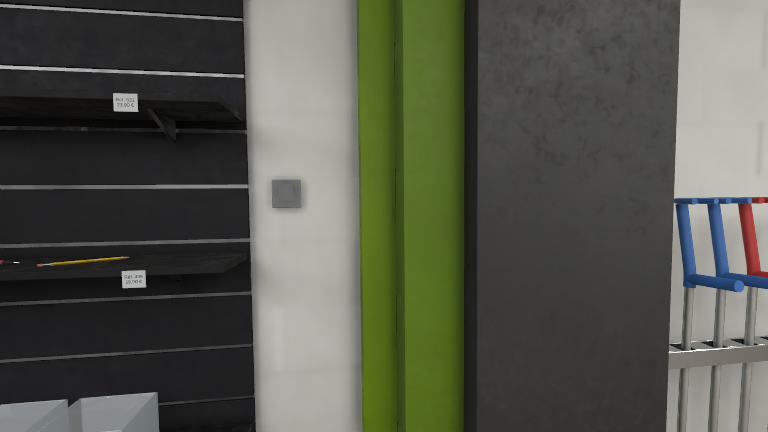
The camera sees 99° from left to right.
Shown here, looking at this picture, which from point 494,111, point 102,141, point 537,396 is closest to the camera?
point 494,111

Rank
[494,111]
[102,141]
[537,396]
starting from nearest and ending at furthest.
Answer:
[494,111] → [537,396] → [102,141]

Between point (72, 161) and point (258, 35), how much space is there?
624 mm

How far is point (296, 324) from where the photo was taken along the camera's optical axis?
1.035 metres

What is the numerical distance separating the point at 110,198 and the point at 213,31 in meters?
0.554

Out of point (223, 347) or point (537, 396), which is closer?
point (537, 396)

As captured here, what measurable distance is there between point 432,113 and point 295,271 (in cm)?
61.6

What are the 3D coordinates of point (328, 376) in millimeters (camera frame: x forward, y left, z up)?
(1056, 177, -512)

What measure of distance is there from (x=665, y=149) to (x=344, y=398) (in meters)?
1.152

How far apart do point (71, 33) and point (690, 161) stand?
199.5 cm

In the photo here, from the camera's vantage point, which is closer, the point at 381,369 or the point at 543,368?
the point at 543,368

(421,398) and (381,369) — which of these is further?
(381,369)

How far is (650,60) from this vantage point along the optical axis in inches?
32.33

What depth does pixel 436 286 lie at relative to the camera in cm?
85.9

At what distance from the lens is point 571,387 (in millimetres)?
836

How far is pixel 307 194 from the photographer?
1.020 meters

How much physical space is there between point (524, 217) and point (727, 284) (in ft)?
1.904

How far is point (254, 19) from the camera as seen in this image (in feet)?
3.202

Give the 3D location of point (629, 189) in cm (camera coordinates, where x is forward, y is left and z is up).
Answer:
(83.1, -61.6, 6.6)

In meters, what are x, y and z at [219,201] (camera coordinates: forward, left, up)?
(0.968, 0.481, 0.042)

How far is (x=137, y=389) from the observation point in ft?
3.160

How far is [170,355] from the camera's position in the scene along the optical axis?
3.185ft

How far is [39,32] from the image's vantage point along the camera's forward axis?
34.95 inches
